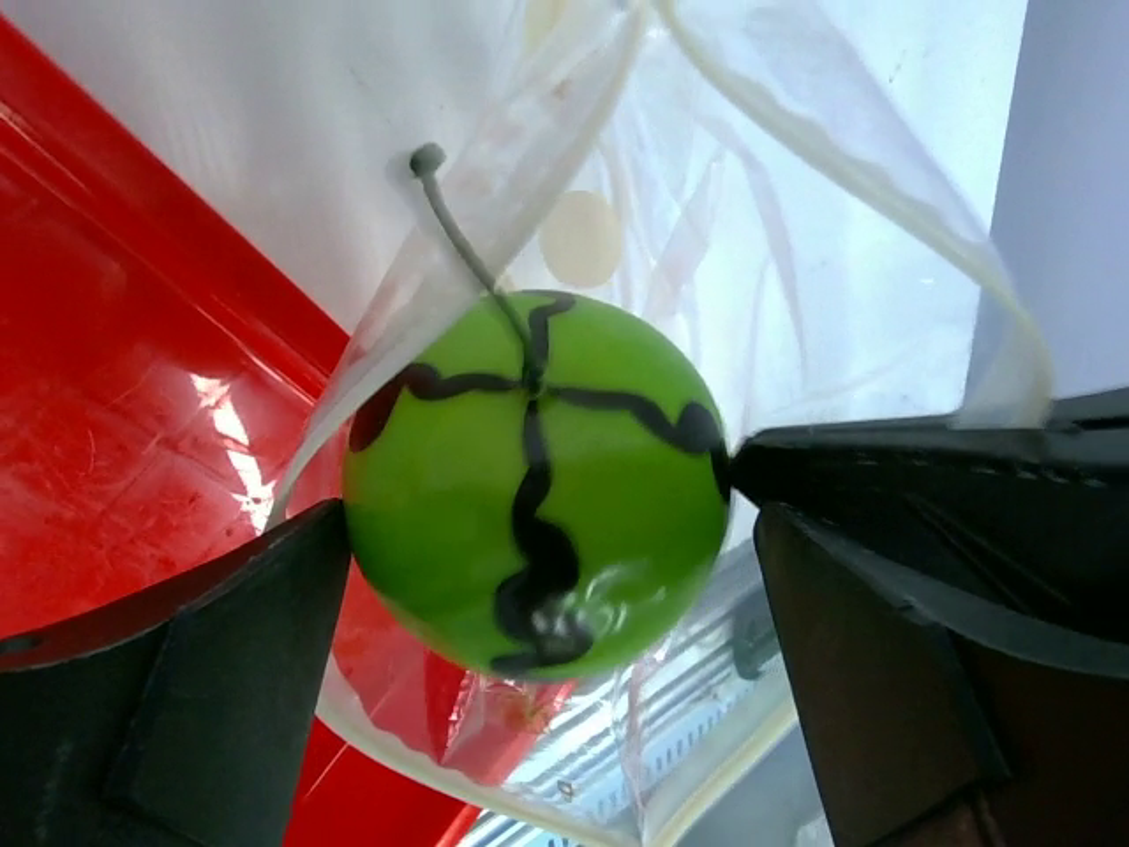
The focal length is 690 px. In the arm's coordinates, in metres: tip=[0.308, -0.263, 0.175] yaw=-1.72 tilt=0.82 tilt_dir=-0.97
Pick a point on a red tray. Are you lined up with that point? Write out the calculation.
Red tray: pixel (166, 362)
Where the gripper would land if lowered straight down: (558, 519)
Gap right in the image: about -0.049 m
Gap up in the image: about 0.009 m
Image right, in the arm's axes = (cos(yaw), sin(yaw)) = (cos(-1.72), sin(-1.72)) = (-0.149, -0.989)
Image up, in the arm's axes = (-sin(yaw), cos(yaw)) = (0.989, -0.149)
Move = gap right * image right + gap up * image up = -0.049 * (-0.149, -0.989) + 0.009 * (0.989, -0.149) = (0.016, 0.047) m
New position = tip + move = (0.308, -0.263) + (0.016, 0.047) = (0.324, -0.216) m
Length of the move = sqrt(0.016^2 + 0.047^2) = 0.050 m
Lined up (within 0.02 m)? 0.050 >= 0.02, so no
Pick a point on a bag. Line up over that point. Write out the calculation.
Bag: pixel (699, 166)
Where the gripper would land if lowered straight down: (558, 519)
Gap right in the image: about 0.213 m
Gap up in the image: about 0.078 m
Image right, in the arm's axes = (cos(yaw), sin(yaw)) = (cos(-1.72), sin(-1.72)) = (-0.149, -0.989)
Image up, in the arm's axes = (-sin(yaw), cos(yaw)) = (0.989, -0.149)
Move = gap right * image right + gap up * image up = 0.213 * (-0.149, -0.989) + 0.078 * (0.989, -0.149) = (0.045, -0.222) m
New position = tip + move = (0.308, -0.263) + (0.045, -0.222) = (0.353, -0.485) m
Length of the move = sqrt(0.045^2 + (-0.222)^2) = 0.227 m
Lined up before moving (within 0.02 m)? 0.227 >= 0.02, so no
